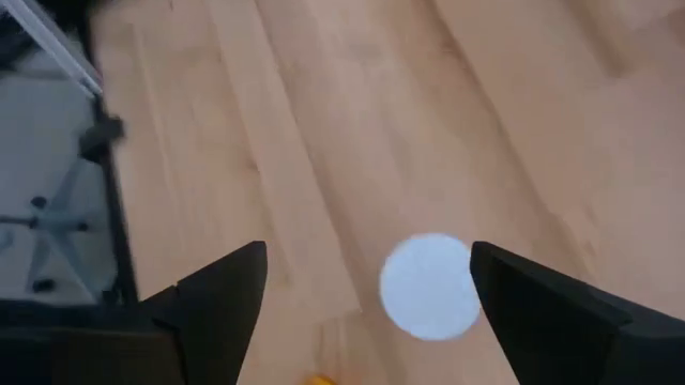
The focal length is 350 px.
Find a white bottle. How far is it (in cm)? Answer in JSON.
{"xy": [430, 288], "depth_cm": 14.7}
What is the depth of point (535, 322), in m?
0.077
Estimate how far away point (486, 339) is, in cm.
22.0
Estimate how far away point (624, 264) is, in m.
0.204
